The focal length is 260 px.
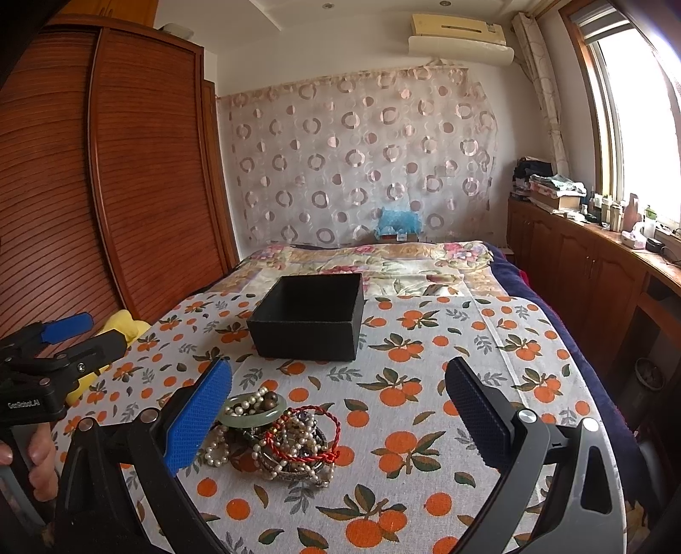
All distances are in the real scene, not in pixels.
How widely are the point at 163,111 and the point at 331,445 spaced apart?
4.535 ft

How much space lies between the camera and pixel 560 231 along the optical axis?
1.125 metres

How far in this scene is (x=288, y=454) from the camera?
17.1cm

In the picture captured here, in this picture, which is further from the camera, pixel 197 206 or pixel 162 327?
pixel 197 206

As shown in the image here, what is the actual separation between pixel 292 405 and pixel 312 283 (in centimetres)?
19.7

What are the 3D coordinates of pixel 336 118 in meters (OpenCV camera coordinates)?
(-0.019, -1.348, 1.788)

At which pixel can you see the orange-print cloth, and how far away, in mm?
(426, 384), 253 mm

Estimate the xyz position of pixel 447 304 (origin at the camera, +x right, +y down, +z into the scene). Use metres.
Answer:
(0.168, 0.026, 0.382)

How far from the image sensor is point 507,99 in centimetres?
141.2

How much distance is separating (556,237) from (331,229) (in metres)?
1.751

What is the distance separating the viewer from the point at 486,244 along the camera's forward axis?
1349mm

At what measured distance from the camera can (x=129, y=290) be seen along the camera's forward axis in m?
0.761

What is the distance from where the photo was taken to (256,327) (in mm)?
297

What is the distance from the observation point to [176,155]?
962 millimetres

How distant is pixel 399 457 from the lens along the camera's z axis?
0.597ft

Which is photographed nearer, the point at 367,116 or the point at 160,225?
the point at 160,225

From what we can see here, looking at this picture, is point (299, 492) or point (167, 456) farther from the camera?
point (299, 492)

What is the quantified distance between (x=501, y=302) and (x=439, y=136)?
1.887m
